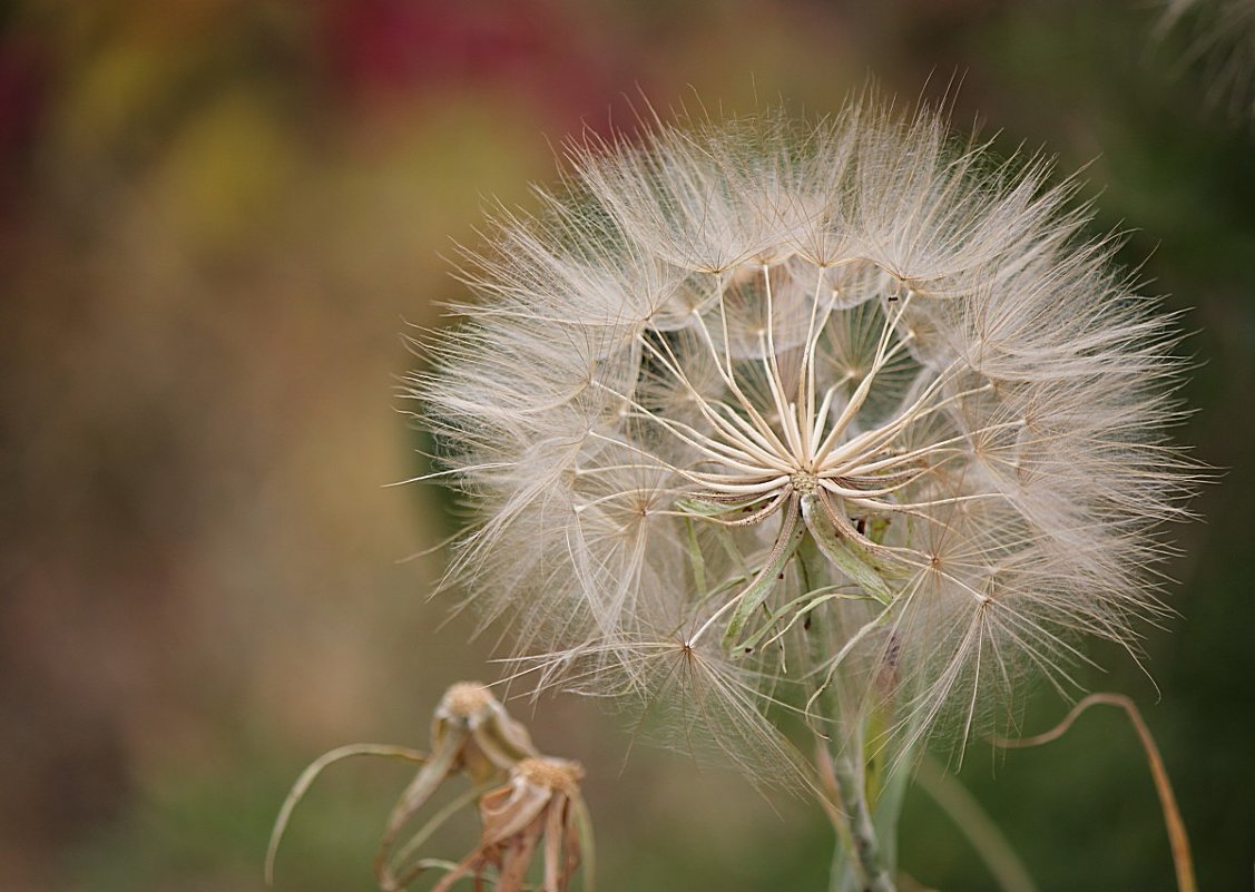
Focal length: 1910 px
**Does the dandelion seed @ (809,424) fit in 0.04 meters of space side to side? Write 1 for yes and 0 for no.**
0

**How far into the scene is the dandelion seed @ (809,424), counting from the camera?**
Looks like 186 millimeters.

